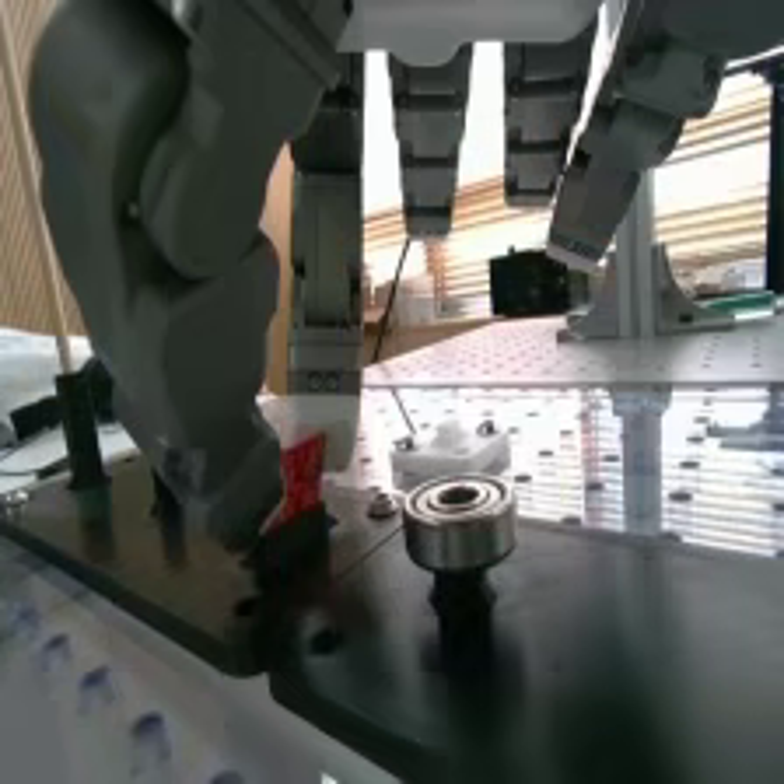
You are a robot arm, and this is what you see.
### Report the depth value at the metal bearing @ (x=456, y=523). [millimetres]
93 mm

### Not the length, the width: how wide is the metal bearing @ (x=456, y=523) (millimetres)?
21 mm

